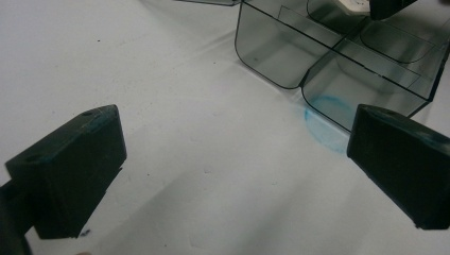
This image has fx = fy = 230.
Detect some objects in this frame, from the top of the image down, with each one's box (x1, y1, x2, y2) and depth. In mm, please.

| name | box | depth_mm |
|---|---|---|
| clear plastic organizer | [236, 0, 450, 131] | 130 |
| black plastic part | [347, 104, 450, 230] | 71 |
| black plastic part | [6, 105, 126, 239] | 63 |

